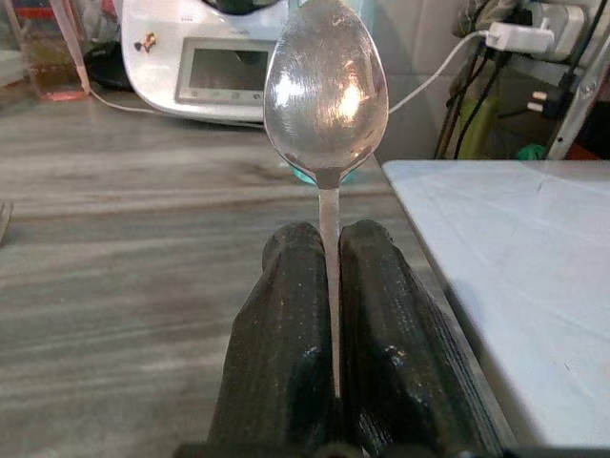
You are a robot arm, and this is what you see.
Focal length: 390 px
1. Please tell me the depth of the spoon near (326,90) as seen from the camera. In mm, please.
Around 118 mm.
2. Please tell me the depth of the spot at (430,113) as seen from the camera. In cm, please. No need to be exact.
Depth: 78 cm.
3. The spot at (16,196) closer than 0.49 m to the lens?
yep
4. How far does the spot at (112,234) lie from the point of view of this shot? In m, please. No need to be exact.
0.28 m or so.
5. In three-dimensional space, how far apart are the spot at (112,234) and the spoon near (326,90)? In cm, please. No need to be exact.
Roughly 22 cm.
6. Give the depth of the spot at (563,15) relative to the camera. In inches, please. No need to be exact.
It's about 18 in away.
